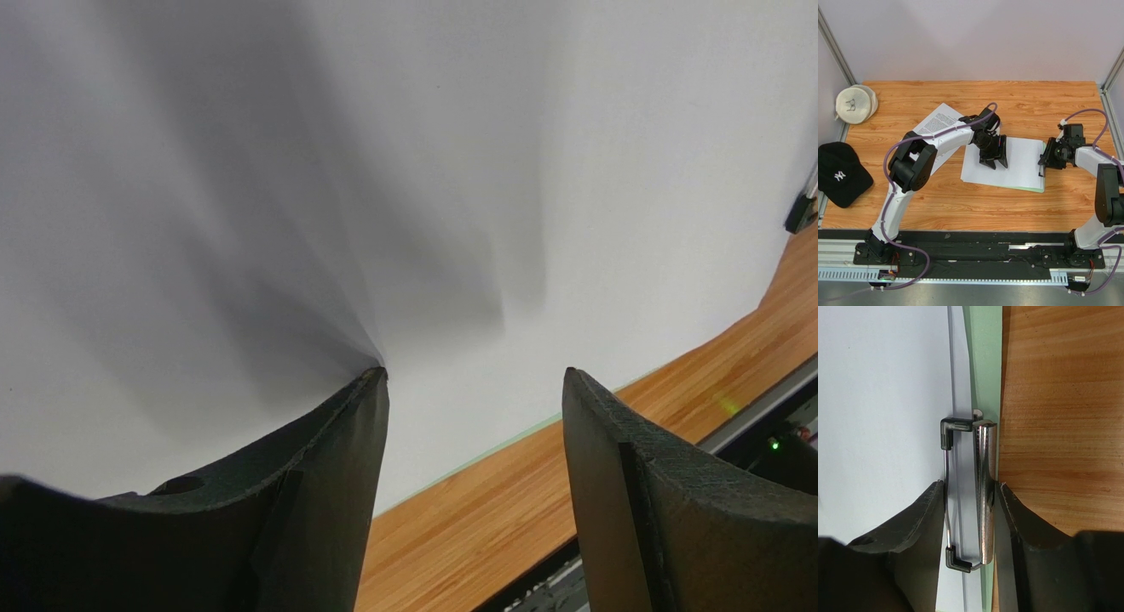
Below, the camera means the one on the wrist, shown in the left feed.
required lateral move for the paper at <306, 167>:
left
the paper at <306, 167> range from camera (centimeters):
10.2
